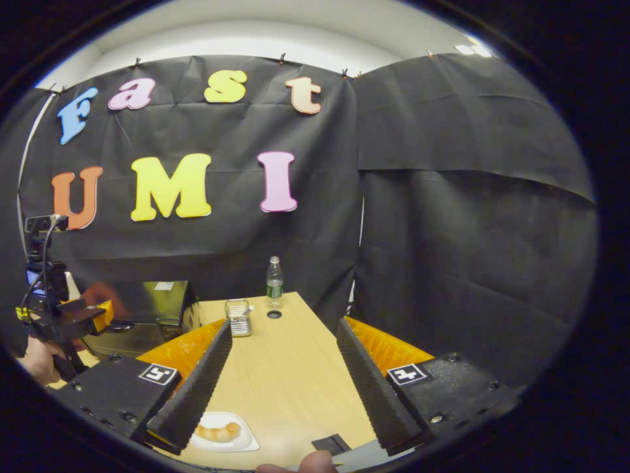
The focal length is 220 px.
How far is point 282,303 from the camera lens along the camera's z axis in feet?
2.504

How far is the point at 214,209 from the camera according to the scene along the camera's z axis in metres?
0.812

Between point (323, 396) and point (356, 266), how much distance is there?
2.916 ft

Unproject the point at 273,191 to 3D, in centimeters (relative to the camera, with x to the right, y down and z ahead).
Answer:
(-18.1, -23.1, 91.9)

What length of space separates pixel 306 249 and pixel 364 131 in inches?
32.06

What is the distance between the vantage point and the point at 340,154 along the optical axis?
1039mm

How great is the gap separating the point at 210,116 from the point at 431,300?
51.62 inches

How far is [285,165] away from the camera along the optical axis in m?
0.926

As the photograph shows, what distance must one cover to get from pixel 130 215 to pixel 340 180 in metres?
1.018

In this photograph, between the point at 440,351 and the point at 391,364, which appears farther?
the point at 440,351

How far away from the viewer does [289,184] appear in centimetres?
95.0

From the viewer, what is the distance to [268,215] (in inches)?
36.44

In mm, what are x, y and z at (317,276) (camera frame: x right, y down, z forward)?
(19, 237, 1098)

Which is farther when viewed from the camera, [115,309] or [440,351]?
[440,351]

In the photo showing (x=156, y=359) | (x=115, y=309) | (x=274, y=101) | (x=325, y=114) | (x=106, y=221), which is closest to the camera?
(x=156, y=359)

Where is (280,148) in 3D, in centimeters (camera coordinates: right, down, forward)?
(-15.0, -47.8, 91.3)

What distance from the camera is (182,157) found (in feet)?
2.306

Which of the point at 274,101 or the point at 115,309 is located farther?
the point at 274,101

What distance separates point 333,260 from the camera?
3.694ft

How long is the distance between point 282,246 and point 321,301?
0.444 meters

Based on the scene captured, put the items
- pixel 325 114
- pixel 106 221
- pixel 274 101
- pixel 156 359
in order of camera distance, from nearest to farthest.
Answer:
pixel 156 359 < pixel 106 221 < pixel 274 101 < pixel 325 114

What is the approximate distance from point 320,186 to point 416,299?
0.757 m

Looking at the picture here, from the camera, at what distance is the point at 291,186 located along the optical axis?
3.141 feet
